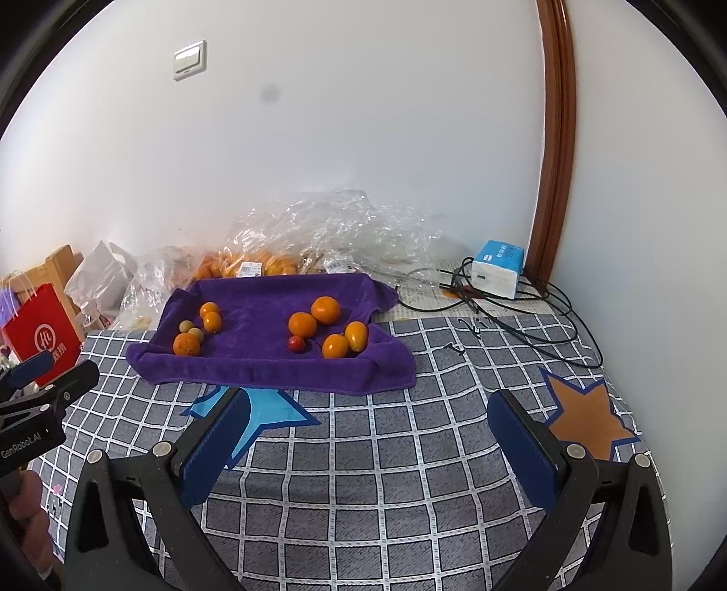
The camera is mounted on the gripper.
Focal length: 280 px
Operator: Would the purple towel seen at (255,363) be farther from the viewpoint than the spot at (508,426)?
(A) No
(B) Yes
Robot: (B)
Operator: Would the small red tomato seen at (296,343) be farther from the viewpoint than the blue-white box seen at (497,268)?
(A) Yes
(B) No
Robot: (B)
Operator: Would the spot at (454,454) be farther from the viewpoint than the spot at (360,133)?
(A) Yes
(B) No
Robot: (B)
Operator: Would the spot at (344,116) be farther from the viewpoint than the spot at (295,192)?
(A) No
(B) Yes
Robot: (A)
